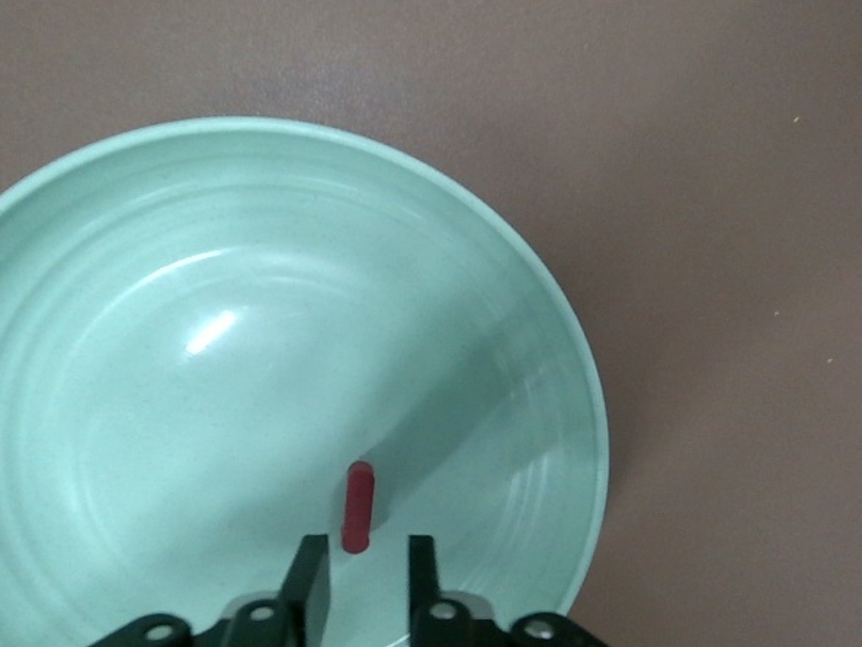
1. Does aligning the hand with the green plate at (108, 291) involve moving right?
Nope.
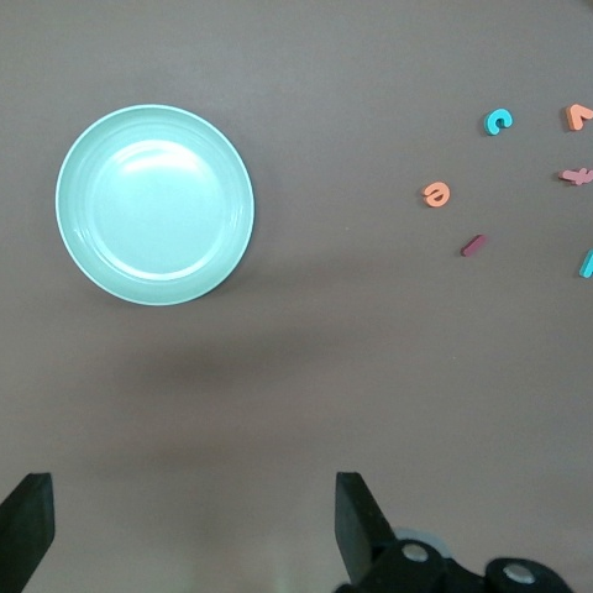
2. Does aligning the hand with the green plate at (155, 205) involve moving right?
Nope.
